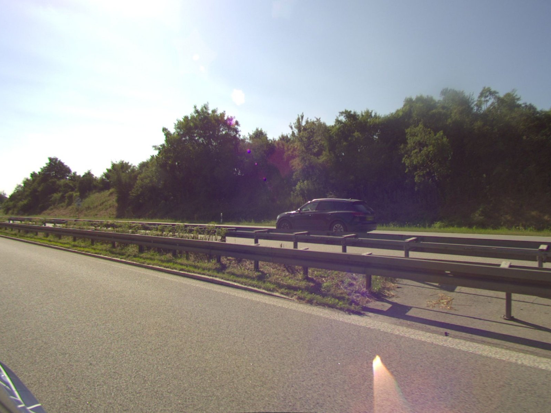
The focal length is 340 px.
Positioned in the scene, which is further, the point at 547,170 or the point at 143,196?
the point at 143,196

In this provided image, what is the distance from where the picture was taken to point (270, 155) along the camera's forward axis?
3909cm

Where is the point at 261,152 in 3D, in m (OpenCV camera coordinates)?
(-1.57, -5.82, 38.14)

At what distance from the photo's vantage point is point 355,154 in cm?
2897

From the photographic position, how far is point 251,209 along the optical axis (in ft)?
115

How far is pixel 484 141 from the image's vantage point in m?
23.1

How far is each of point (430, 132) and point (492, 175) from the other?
16.6 ft

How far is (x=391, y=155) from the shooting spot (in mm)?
27941

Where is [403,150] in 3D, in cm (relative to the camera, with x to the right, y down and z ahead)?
(997, -422, 2670)

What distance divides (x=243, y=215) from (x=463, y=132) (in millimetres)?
20584

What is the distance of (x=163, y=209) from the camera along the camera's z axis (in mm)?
46357

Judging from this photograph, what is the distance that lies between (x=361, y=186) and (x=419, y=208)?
52.6 ft

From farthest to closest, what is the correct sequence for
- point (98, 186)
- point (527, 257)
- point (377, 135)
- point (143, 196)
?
point (98, 186), point (143, 196), point (377, 135), point (527, 257)

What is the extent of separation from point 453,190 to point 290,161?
18.7 meters

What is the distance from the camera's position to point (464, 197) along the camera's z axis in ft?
76.1

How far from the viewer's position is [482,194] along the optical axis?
22.2 metres

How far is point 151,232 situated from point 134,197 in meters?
45.8

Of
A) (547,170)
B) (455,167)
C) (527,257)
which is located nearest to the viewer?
(527,257)

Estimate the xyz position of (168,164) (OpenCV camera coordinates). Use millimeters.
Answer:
(-15006, -5748, 48290)

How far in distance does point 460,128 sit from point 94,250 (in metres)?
25.4

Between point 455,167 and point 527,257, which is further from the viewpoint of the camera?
point 455,167

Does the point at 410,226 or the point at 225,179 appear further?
the point at 225,179

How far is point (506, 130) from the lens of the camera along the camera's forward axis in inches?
884
